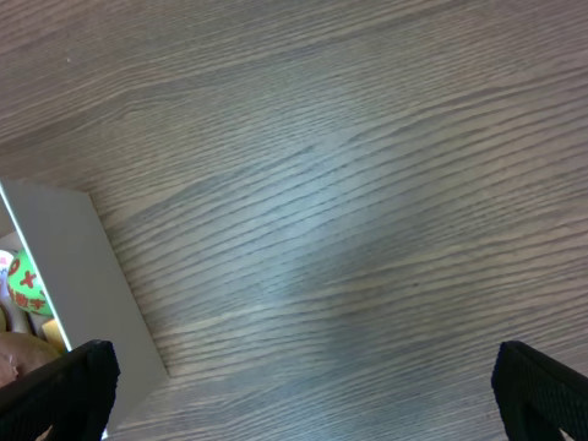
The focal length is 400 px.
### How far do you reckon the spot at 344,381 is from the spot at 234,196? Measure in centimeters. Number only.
19

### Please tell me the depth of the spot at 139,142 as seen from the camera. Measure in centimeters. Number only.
37

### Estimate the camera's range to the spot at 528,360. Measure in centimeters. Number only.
8

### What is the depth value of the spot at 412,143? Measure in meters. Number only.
0.34

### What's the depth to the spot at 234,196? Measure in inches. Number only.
14

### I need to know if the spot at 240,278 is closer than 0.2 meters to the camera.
No.

